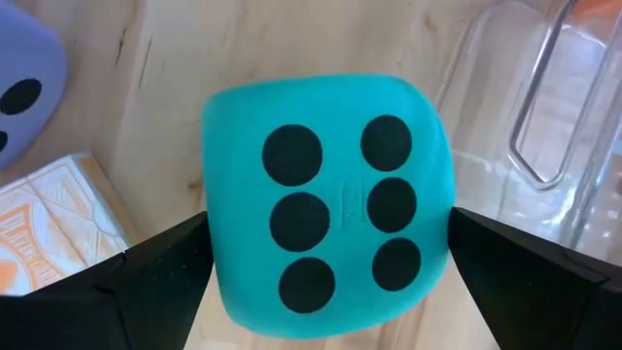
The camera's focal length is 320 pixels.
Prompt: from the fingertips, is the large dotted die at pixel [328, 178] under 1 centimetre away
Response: No

